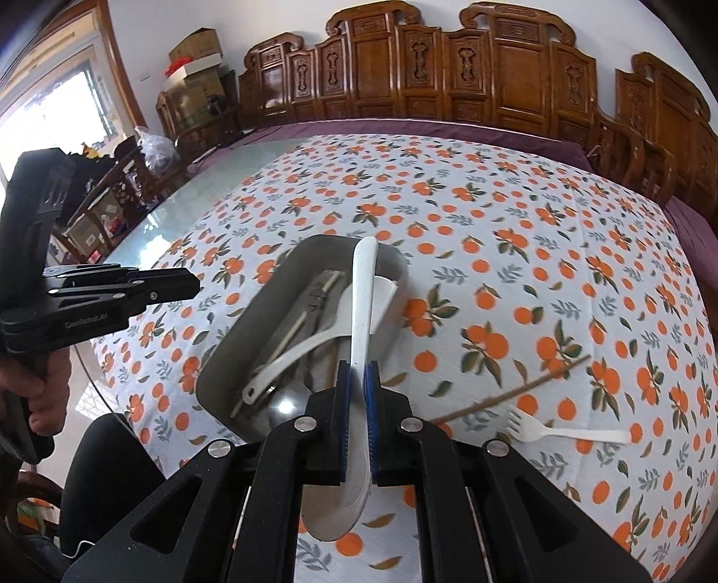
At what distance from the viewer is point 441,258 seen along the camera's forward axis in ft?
1.02

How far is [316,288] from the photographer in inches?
12.06

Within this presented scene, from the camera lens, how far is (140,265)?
1.519 ft

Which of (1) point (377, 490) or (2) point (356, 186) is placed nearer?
(1) point (377, 490)

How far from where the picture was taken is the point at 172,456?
0.21m

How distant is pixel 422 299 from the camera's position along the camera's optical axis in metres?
0.28

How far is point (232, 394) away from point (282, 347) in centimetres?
6.9

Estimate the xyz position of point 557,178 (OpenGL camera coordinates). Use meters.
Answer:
(0.396, 0.247, -0.401)

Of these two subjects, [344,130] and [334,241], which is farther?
[344,130]

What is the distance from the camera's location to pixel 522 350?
0.22 metres

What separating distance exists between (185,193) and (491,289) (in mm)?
850

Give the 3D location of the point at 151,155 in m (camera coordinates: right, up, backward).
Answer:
(-1.378, 0.982, -1.264)

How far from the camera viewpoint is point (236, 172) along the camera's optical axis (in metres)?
0.66

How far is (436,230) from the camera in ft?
1.13

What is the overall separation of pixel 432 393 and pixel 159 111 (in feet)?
7.86

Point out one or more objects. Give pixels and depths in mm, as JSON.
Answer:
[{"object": "brown chopstick", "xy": [516, 393], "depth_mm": 199}, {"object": "metal tray", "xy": [234, 350], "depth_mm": 232}, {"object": "long white spoon", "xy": [362, 287], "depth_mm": 137}]

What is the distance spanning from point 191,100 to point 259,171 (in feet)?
4.91

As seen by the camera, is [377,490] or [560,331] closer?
[377,490]
